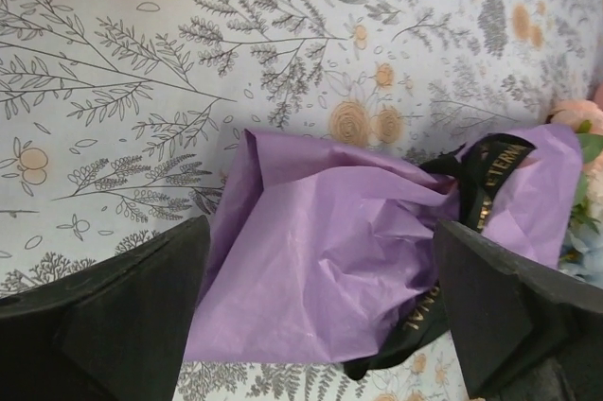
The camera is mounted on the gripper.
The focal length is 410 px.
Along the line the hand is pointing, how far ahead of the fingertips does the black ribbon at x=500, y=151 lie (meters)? 0.13 m.
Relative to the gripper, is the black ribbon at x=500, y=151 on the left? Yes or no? No.
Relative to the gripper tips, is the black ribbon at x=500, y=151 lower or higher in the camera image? Higher.
